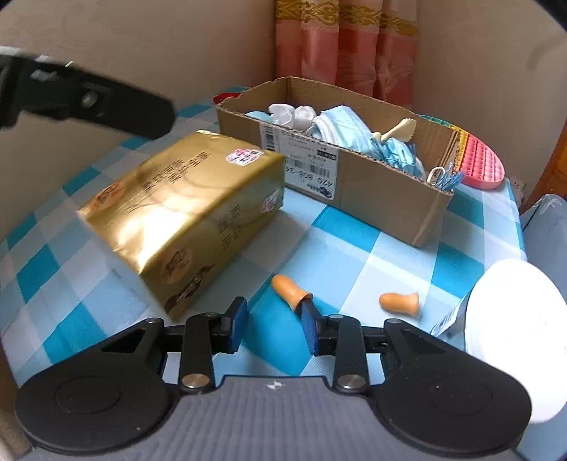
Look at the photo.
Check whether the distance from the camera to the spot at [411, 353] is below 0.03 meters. No
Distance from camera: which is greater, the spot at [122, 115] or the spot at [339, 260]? The spot at [339, 260]
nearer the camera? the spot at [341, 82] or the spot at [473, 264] The spot at [473, 264]
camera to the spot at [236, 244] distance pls Around 0.188 meters
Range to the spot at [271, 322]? Around 0.167 meters
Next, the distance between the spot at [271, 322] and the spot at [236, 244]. Around 0.060 meters
